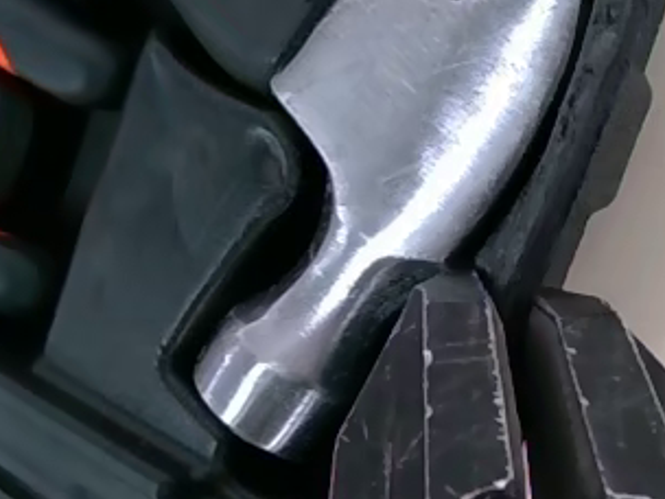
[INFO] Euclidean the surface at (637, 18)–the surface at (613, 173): 20 mm
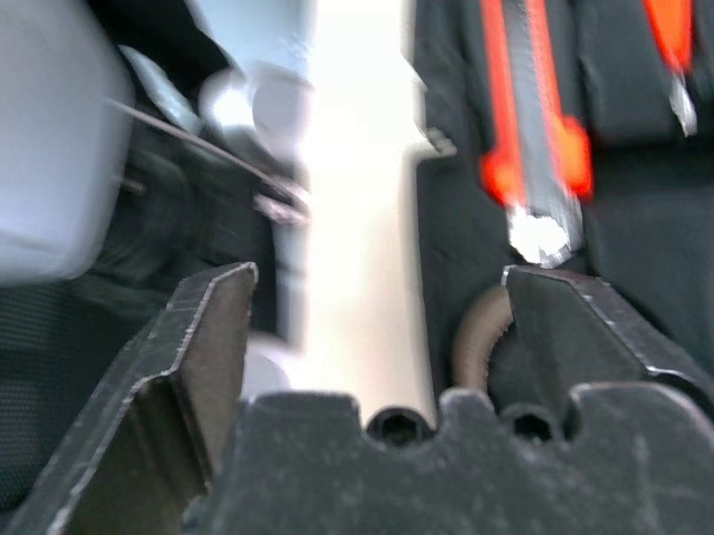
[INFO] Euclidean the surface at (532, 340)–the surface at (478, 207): 65 mm
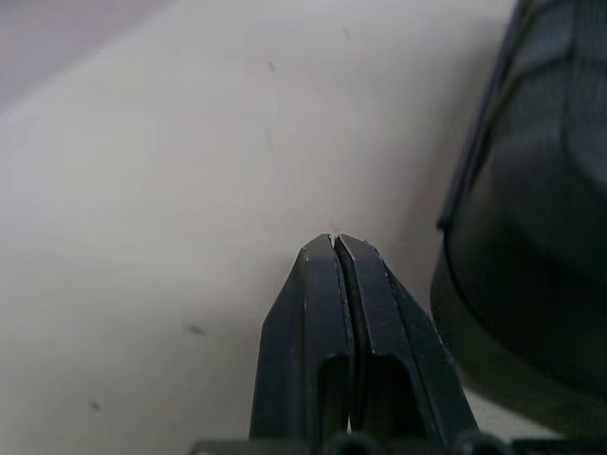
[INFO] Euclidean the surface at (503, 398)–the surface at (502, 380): 9 mm
